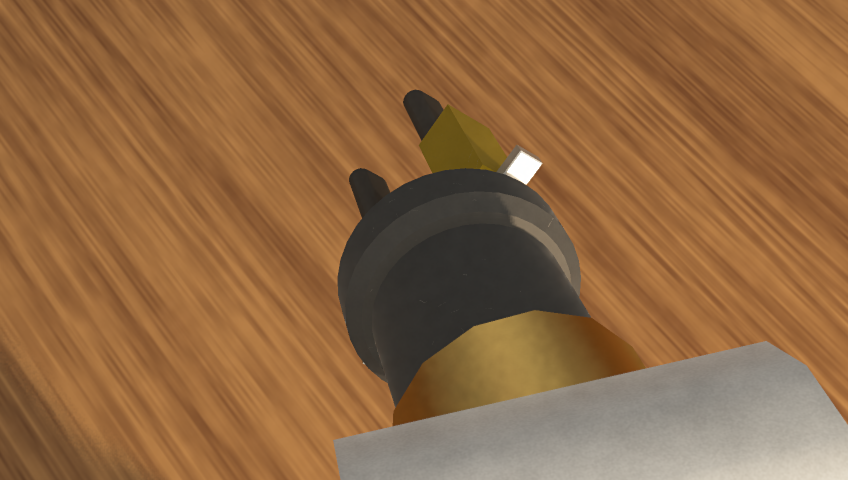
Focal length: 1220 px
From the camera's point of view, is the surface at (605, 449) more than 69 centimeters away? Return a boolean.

false

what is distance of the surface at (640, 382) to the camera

About 30.0 centimeters from the camera.

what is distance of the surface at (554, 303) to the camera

The depth is 36.4 centimeters.

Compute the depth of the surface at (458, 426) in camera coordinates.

It's roughly 29.4 centimeters from the lens.

